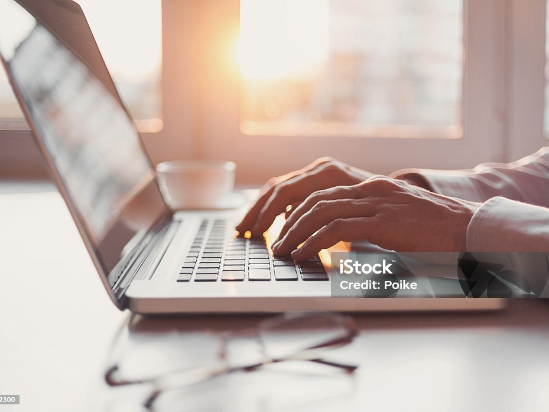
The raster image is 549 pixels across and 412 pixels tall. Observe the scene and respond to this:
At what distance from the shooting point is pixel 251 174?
1.20 m

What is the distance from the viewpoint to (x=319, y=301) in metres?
0.37

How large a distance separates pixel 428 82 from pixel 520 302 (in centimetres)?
99

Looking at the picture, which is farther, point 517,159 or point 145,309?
point 517,159

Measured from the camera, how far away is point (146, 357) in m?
0.32

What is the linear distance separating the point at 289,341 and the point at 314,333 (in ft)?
0.08

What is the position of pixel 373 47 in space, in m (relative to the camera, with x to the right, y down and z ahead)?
(0.27, -0.44, 1.27)

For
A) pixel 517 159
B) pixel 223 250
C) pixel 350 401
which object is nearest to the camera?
pixel 350 401

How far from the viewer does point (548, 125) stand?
117 cm

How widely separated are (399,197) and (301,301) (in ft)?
0.63

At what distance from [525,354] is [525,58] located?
1.07 m

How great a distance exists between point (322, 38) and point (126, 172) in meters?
0.85

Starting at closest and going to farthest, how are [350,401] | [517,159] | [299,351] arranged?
[350,401] → [299,351] → [517,159]

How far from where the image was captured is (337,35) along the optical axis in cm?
127

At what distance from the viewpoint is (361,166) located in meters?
1.19

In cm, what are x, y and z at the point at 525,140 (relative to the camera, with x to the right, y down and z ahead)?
(64, -17, 118)

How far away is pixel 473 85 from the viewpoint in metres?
1.18

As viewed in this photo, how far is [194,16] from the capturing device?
3.80 ft

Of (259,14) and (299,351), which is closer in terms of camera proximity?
(299,351)

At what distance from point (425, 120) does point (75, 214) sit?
1.12 meters

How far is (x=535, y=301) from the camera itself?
0.42 meters

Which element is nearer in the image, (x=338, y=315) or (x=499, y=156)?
(x=338, y=315)

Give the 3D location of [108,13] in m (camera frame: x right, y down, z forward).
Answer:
(-0.44, -0.51, 1.22)
